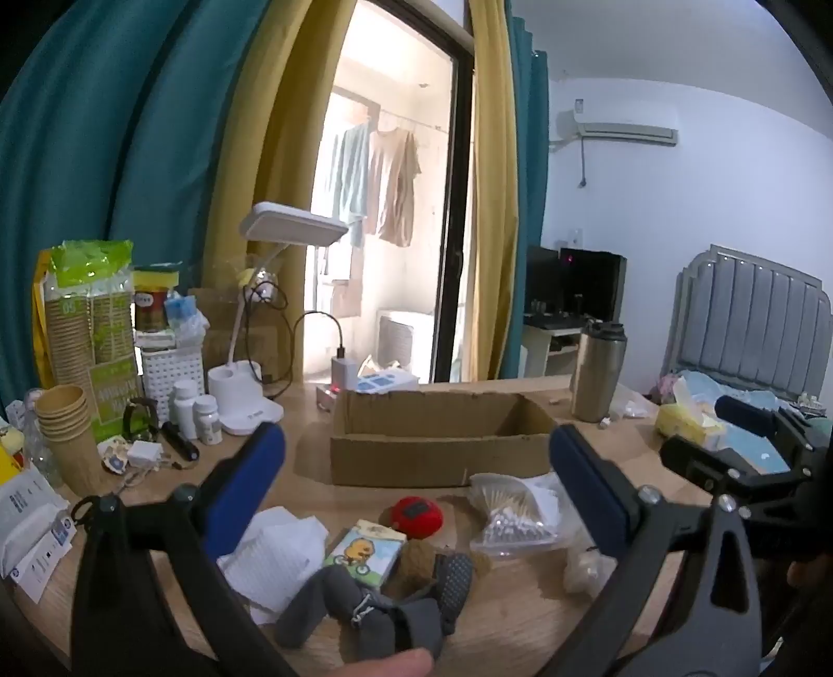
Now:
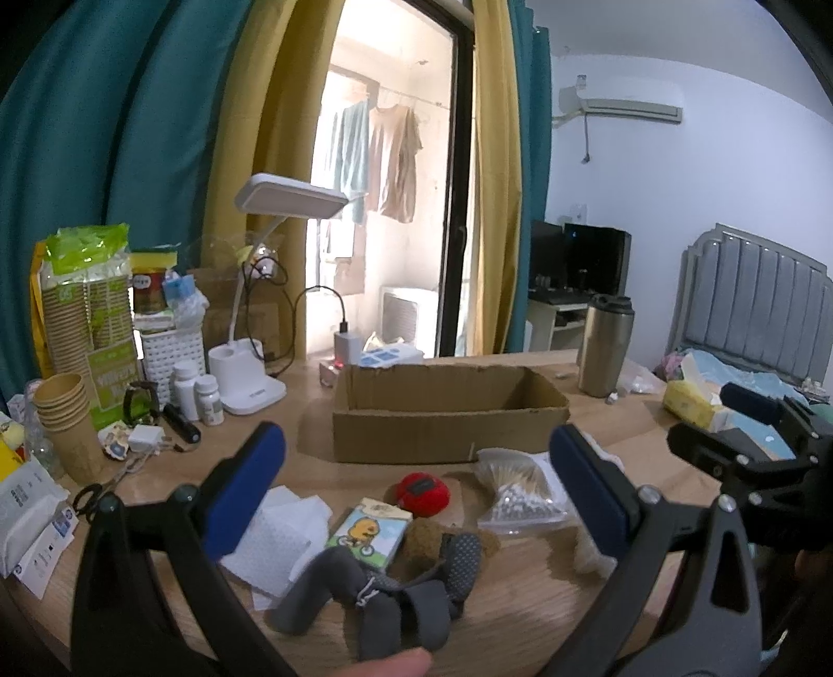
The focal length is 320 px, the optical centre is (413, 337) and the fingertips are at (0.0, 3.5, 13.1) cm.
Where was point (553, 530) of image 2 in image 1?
[543, 552]
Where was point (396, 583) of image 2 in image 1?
[391, 600]
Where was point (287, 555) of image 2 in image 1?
[286, 573]
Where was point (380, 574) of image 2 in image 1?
[375, 592]
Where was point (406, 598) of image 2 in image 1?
[401, 615]
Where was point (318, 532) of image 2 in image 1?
[315, 551]
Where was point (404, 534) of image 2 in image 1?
[398, 555]
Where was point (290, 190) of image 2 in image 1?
[292, 219]
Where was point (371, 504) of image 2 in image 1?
[366, 525]
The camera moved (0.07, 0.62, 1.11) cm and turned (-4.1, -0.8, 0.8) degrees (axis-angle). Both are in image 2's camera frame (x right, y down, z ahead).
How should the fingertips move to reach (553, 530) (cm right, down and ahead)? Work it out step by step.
Same point in image 1: (543, 552)
Lens distortion: too large to triangulate
Depth ≈ 23.4 cm
Right of the camera ≈ 12.8 cm
Down from the camera ≈ 17.8 cm
Offset = (right, down, depth) - fingertips = (12.8, 17.8, 23.4) - (0.0, 3.5, 13.1) = (12.8, 14.3, 10.3) cm
Would closing now pinch that exact spot? no
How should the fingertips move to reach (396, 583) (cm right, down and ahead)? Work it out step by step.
Same point in image 1: (391, 600)
Lens distortion: too large to triangulate
Depth ≈ 16.6 cm
Right of the camera ≈ -1.2 cm
Down from the camera ≈ 16.3 cm
Offset = (right, down, depth) - fingertips = (-1.2, 16.3, 16.6) - (0.0, 3.5, 13.1) = (-1.2, 12.8, 3.5) cm
Would closing now pinch that exact spot? no
